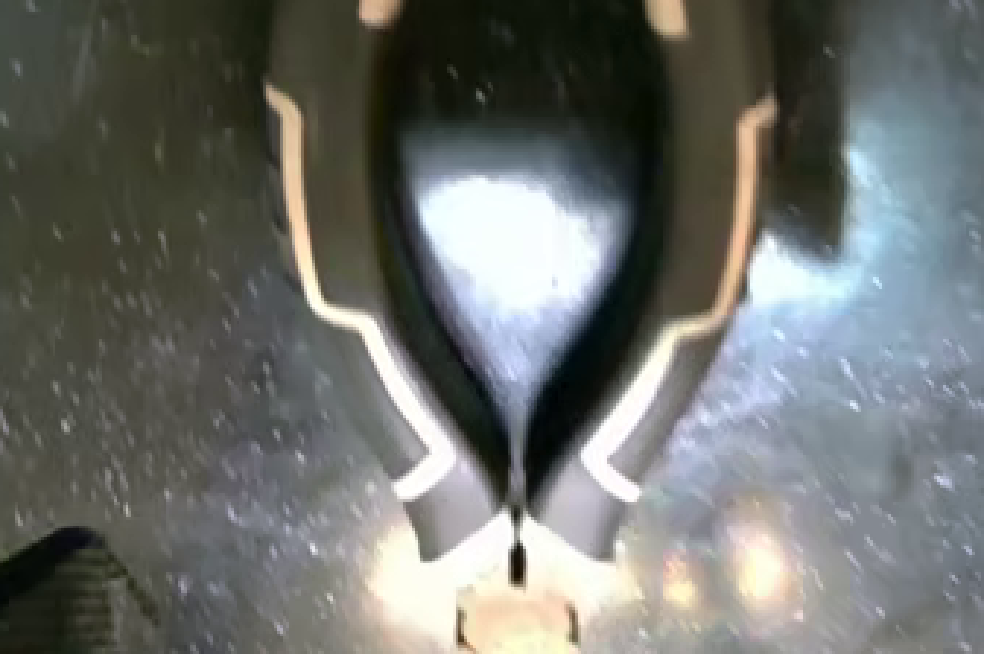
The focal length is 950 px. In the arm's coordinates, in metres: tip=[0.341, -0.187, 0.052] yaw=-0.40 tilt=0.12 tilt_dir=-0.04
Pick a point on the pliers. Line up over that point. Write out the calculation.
Pliers: pixel (515, 509)
Where the gripper would land: (539, 397)
Offset right in the image ≈ -0.003 m
Offset up in the image ≈ -0.018 m
Image right, in the arm's axes = (cos(yaw), sin(yaw)) = (cos(-0.40), sin(-0.40)) = (0.921, -0.389)
Image up, in the arm's axes = (-sin(yaw), cos(yaw)) = (0.389, 0.921)
Move = offset right × image right + offset up × image up = -0.003 × (0.921, -0.389) + (-0.018) × (0.389, 0.921) = (-0.010, -0.015) m
Target = tip + move = (0.341, -0.187) + (-0.010, -0.015) = (0.331, -0.202) m
Distance to move = √((-0.010)² + (-0.015)²) = 0.018 m
Lined up before the move (within 0.02 m)? 0.018 < 0.02, so yes
